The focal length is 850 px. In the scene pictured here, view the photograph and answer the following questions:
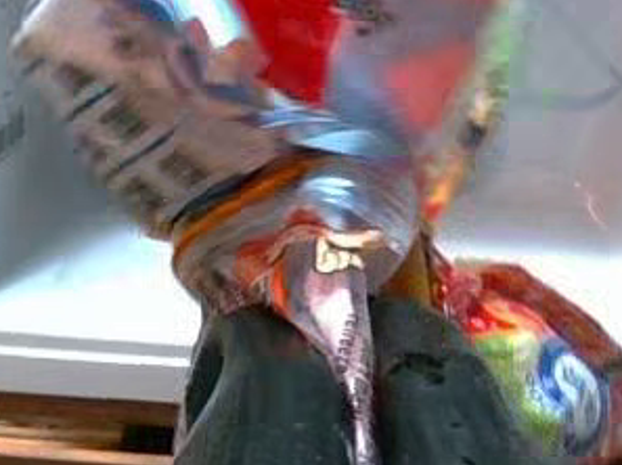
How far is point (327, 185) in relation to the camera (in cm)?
9.3

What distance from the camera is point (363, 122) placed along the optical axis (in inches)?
3.71

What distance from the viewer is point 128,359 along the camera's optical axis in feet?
1.233

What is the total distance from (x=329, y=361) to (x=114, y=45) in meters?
0.043

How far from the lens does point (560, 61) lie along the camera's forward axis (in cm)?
49.4

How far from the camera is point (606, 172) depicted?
49.9 cm

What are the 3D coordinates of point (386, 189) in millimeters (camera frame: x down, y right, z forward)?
(-5, 8, 93)

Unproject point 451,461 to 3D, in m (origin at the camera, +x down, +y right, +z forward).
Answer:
(0.017, 0.011, 0.065)

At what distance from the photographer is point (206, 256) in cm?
9.9

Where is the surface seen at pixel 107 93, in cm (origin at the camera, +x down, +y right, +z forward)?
(-1.6, -2.3, 9.6)

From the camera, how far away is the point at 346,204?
0.091m

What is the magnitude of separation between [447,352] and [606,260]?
0.436m

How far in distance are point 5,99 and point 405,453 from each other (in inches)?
14.87

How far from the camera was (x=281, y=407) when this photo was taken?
6.7 cm

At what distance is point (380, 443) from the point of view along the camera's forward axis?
71mm

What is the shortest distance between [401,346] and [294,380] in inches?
0.46
